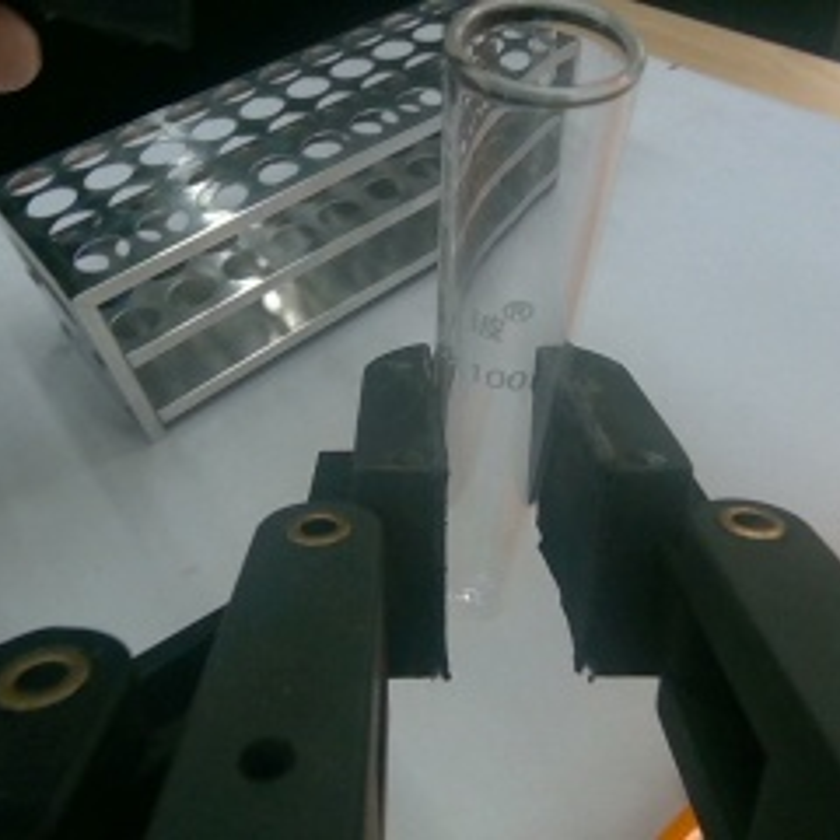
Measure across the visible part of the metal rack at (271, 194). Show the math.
True size ≈ 11.8 cm
Edges: (218, 86), (324, 326)
Size in the image = √((324 − 218)² + (326 − 86)²) = 262 px
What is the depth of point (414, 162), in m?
0.32
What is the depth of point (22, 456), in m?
0.30
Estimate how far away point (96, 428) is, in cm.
30.5
